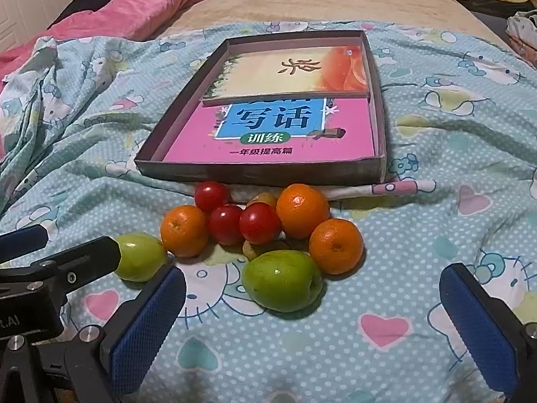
Identify the smaller object in real life: the large green fruit at (283, 280) or the red tomato at (261, 225).
red tomato
If the large green fruit at (283, 280) had to go to where the red tomato at (261, 225) is, what would the move be in the camera's left/right, up/down and forward/back directions? [cm]
1.7 to the left, 3.0 up, 2.4 forward
